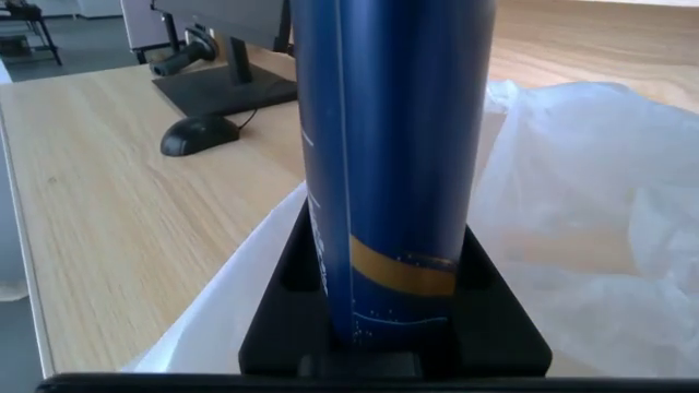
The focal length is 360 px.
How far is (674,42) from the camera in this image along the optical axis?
0.316m

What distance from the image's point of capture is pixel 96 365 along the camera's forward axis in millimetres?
192

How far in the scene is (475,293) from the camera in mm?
77

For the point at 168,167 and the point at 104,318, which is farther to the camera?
the point at 168,167

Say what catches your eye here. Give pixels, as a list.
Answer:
- bag (591, 207)
- tube (394, 164)

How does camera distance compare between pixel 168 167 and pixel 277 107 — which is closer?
pixel 168 167

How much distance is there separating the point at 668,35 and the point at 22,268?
22.27 inches

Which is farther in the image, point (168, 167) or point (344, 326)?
point (168, 167)

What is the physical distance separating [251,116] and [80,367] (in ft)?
1.193

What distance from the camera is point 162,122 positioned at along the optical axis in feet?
1.587

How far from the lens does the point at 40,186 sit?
344mm

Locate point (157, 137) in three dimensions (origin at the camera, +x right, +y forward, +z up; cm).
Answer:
(-24.0, 44.7, 7.5)

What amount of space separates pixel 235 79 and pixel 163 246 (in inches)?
15.74

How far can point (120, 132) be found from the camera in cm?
45.8

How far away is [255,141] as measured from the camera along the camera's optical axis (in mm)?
440

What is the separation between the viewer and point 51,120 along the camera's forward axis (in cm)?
48.5

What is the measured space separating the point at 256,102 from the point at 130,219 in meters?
0.284

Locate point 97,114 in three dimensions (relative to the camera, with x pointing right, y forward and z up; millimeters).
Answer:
(-363, 512, 119)
